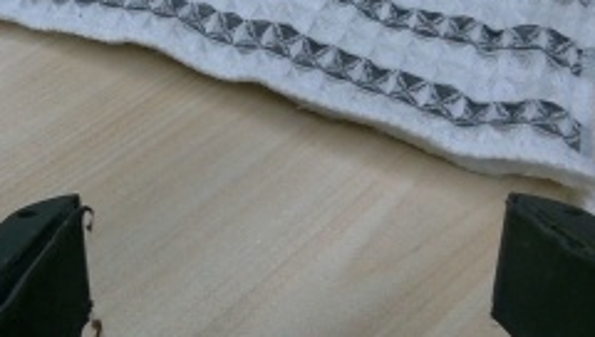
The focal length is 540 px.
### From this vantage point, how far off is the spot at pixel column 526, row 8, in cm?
around 18.8 cm

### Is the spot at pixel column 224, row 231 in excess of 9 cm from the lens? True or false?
true

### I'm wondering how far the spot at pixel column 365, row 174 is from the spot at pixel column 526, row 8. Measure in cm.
around 8.8 cm

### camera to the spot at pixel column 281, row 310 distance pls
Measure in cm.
around 12.8 cm

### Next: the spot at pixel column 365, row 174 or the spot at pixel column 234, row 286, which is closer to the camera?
the spot at pixel column 234, row 286

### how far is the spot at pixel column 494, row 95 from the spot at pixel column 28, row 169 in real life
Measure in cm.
around 13.7 cm

